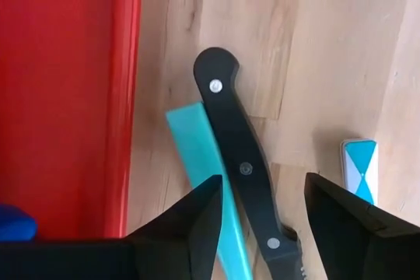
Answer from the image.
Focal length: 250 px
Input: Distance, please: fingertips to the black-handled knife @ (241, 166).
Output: 0.5 in
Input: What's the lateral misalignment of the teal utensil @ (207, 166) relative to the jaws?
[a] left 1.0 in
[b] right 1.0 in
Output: a
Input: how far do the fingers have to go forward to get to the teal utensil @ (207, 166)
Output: 0.4 in
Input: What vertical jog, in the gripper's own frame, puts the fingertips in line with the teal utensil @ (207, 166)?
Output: up 0.1 in
